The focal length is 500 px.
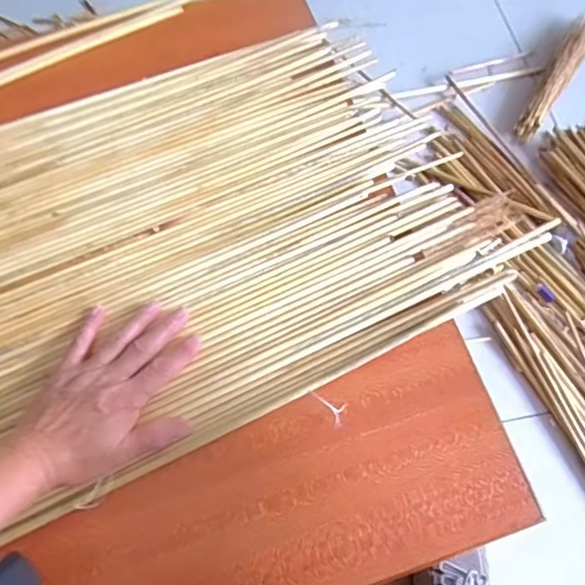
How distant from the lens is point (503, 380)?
72.2cm

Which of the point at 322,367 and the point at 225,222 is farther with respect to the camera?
the point at 225,222

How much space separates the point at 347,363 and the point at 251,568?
0.192 m

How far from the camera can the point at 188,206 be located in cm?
54.2

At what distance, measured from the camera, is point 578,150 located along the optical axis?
32.87 inches

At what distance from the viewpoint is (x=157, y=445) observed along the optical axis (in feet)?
1.400

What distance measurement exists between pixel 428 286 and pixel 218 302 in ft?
0.684

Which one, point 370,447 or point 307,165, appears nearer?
point 370,447

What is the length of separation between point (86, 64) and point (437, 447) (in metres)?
0.611

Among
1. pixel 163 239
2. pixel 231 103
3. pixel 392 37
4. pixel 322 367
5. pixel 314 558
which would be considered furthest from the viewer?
pixel 392 37

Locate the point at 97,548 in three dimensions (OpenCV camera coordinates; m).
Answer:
(-0.162, 0.213, 0.412)

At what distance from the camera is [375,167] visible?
55.7cm

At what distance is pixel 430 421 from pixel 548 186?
1.862 feet

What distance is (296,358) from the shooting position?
1.564 ft

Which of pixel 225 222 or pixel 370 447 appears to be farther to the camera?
pixel 225 222

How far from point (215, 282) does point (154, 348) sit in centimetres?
9.3

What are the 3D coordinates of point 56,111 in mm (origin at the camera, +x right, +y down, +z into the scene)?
(-276, -211, 604)

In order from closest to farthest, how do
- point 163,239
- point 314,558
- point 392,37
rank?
point 314,558 < point 163,239 < point 392,37

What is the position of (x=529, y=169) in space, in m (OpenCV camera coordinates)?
(0.400, -0.207, 0.850)

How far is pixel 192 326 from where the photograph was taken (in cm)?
48.3

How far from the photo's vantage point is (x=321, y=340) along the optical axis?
48.4 centimetres

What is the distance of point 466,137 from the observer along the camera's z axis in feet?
2.855

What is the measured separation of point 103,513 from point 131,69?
0.528m
